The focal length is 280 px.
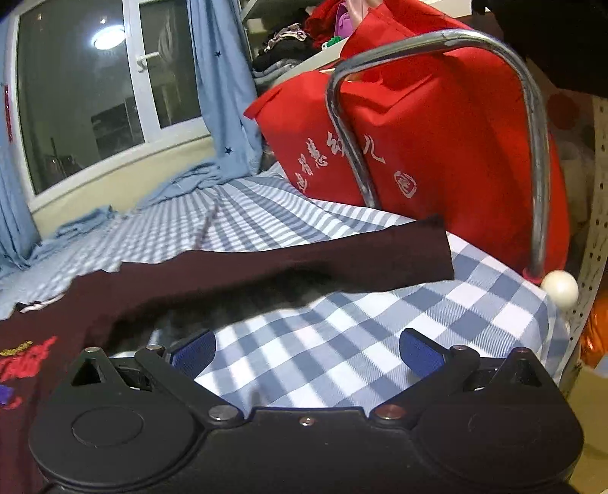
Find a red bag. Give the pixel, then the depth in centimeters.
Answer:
(436, 133), 22.9 centimeters

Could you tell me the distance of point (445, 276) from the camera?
22.7 centimetres

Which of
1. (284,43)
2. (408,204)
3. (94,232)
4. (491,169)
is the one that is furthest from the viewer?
(94,232)

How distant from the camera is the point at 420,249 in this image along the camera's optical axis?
9.72 inches

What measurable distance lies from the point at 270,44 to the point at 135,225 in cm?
85.7

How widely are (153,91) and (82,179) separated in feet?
1.92

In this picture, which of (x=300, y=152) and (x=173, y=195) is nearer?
(x=300, y=152)

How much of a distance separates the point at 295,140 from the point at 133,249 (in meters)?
0.42

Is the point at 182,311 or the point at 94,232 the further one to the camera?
the point at 94,232

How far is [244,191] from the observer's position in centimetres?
75.4

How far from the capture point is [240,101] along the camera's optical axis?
3.347ft

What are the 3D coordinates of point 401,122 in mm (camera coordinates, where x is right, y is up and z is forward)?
(93, 137, 246)

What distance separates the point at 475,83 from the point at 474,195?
11.0 cm

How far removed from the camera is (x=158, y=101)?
116.5cm

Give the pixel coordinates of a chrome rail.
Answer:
(532, 113)

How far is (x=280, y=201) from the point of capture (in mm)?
552

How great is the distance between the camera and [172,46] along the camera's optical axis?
1.07 meters

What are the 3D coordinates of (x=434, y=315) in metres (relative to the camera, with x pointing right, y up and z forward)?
(0.094, -0.040, 0.195)

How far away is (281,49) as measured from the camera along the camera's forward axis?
867mm
